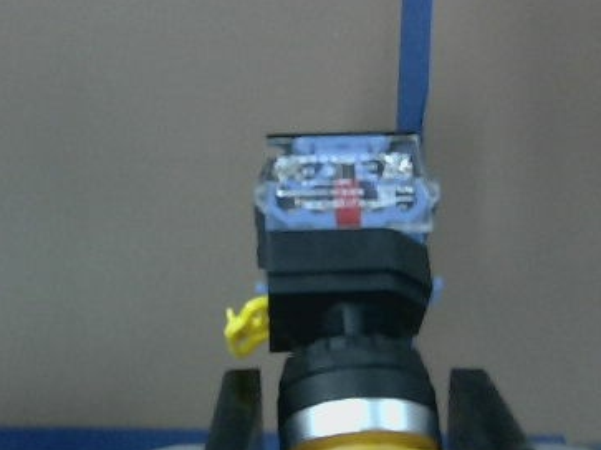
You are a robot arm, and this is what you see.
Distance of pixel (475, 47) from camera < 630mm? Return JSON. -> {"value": true}
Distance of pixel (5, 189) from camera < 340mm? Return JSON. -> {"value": true}
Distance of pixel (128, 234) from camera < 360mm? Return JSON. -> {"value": true}
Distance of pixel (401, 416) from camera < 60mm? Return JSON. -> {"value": false}
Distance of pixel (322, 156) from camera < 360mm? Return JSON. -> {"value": true}
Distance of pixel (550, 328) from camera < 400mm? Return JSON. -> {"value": true}
